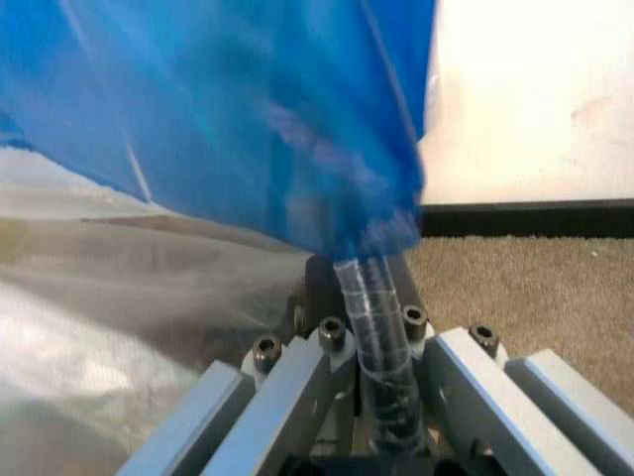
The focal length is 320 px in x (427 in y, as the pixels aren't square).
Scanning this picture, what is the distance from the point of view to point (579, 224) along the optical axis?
1.461 feet

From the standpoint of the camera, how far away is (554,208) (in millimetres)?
443

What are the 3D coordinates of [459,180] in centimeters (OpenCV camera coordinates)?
(20.9, -6.4, 46.0)

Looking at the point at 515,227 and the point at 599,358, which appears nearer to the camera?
the point at 599,358

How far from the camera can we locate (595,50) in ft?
1.094

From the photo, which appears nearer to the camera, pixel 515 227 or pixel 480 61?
pixel 480 61

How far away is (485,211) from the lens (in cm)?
47.5

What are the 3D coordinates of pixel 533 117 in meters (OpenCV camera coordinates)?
(0.266, -0.112, 0.385)

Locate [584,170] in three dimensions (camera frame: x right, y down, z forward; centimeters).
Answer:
(34.5, -6.7, 40.4)

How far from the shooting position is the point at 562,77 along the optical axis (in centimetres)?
35.5

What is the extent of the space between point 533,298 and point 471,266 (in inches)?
3.33

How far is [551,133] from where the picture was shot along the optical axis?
39.0 cm

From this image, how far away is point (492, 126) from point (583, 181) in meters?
0.135

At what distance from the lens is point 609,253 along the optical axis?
43.4cm

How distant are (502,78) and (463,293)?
0.717 ft

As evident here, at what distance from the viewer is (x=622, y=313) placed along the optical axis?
15.41 inches

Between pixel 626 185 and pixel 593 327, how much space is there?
0.466ft

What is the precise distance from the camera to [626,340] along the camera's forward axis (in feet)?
1.232

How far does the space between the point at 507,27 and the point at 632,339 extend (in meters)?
0.310

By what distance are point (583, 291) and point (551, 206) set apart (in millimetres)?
92
